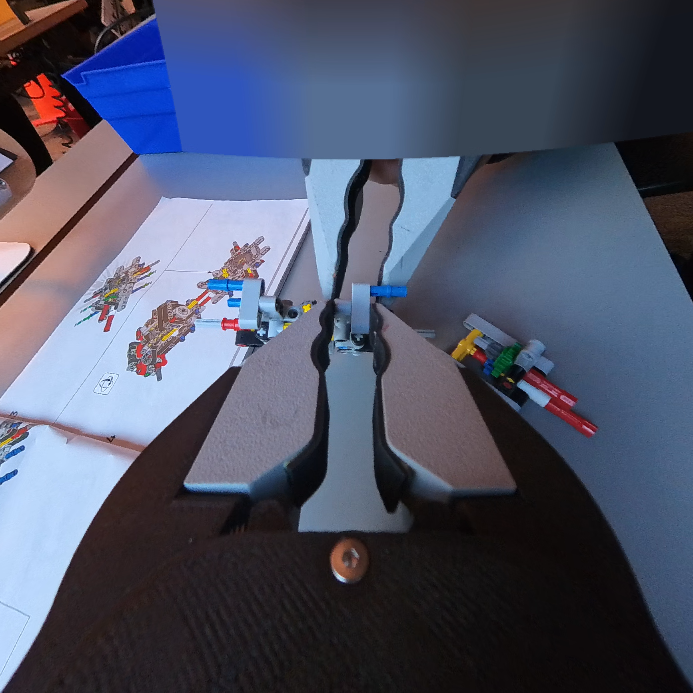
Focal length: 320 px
Distance of point x=190, y=451 from the lens, in mm?
=> 72 millimeters
Camera-to-point x=397, y=398 range, in mm?
=> 85 millimeters
depth of point x=672, y=355
[mm]
=> 178 millimeters
Point x=55, y=124 or point x=45, y=373, farther from camera?
=> Point x=55, y=124
Give me the depth of point x=461, y=488. [mm]
=> 64 millimeters
What's the length of the vector from point x=253, y=480 to point x=45, y=373, in mm?
=> 297 millimeters
